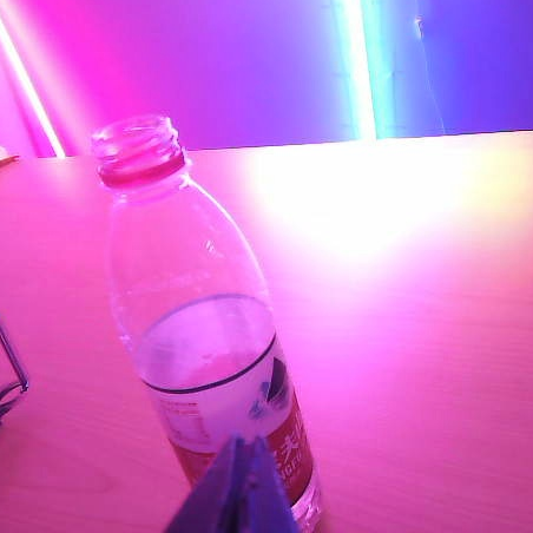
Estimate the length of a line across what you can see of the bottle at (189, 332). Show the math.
True size ≈ 6.0 cm
Edge pixels: (128, 349), (270, 311)
Size in the image = sqrt((270 - 128)^2 + (349 - 311)^2) = 147 px
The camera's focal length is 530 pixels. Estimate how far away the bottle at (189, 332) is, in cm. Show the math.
Distance = focal length * true size / size in the image = 530 * 6.0 / 147 = 21.6 cm
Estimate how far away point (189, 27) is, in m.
2.08
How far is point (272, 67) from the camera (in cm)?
207.1
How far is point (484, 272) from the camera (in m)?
0.47
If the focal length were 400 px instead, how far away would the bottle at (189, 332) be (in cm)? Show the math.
Distance = focal length * true size / size in the image = 400 * 6.0 / 147 = 16.3 cm
